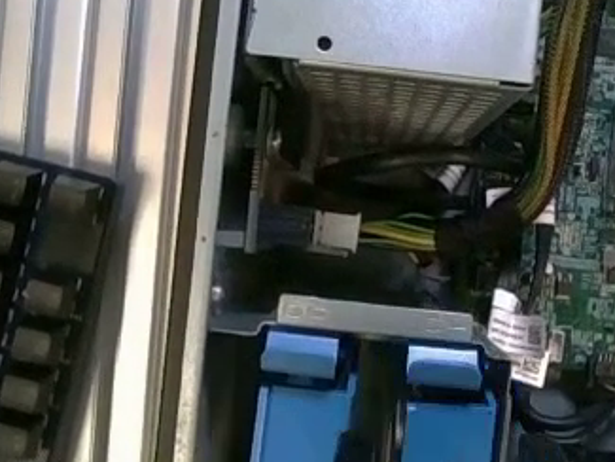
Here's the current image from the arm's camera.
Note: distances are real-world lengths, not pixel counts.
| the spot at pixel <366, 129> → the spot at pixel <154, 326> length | 145 mm |
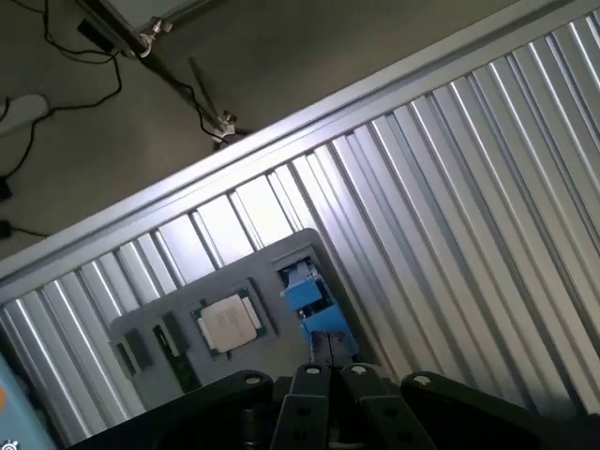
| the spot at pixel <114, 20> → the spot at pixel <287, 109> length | 821 mm |
